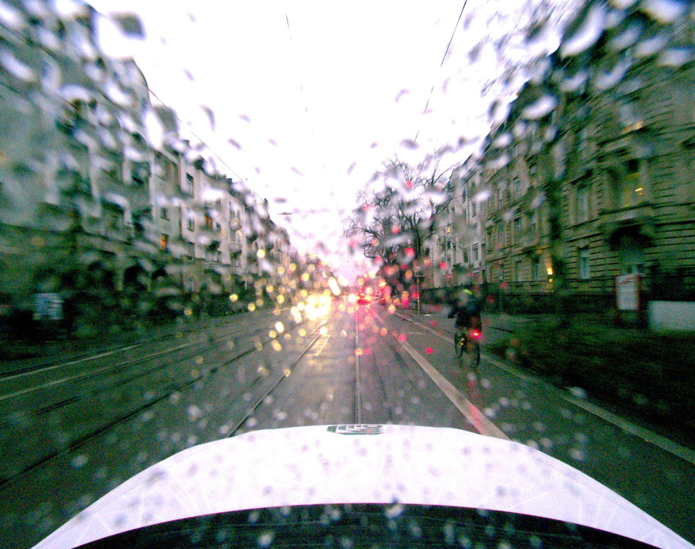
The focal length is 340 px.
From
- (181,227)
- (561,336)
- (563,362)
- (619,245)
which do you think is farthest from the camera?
(181,227)

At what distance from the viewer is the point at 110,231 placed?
24.7m

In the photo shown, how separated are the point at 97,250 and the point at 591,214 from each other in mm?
29776

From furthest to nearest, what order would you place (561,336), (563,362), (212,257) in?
(212,257), (561,336), (563,362)

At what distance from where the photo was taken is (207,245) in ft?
127

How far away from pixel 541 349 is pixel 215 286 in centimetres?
2831

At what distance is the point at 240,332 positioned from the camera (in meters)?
14.7

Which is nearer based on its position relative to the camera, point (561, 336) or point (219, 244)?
point (561, 336)

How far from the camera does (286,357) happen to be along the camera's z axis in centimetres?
866

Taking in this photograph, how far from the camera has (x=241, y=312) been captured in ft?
105

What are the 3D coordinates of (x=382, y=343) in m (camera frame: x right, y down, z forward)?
(1.07, 2.12, 10.50)

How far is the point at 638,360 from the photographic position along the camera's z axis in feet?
17.1

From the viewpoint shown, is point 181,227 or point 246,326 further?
point 181,227

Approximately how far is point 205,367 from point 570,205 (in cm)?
2527

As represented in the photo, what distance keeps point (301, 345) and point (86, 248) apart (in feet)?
54.7

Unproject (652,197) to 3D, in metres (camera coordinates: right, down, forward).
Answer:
(16.09, -3.96, 18.32)

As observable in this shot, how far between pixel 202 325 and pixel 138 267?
28.4ft

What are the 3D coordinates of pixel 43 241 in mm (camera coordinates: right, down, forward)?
(-16448, -1713, 18799)

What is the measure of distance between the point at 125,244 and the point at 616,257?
30.2 metres

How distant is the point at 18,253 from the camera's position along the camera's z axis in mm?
17670

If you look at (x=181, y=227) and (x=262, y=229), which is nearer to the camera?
(x=181, y=227)

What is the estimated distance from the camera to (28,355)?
10137mm

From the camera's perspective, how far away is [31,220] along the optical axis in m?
18.6
